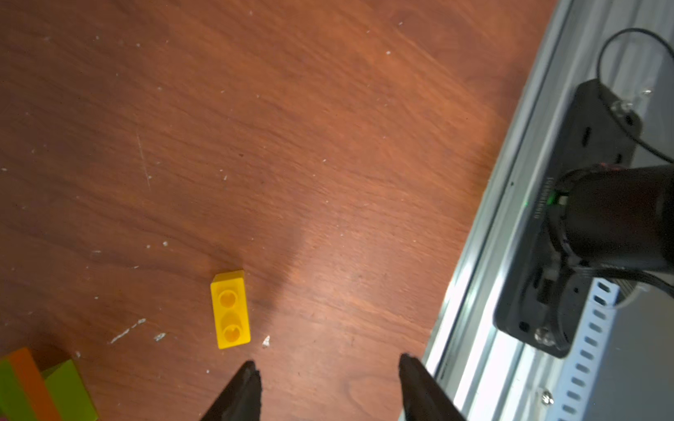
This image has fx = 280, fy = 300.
**Question:** Would the point at [246, 356] be more than 7 cm from the camera in this shot?
**Answer:** yes

**Question:** Give me the direct distance from the point at [318, 178] to the point at [333, 410].
**Answer:** roughly 13.9 cm

**Question:** Report the depth value at the point at [273, 162].
**Answer:** roughly 16.3 cm

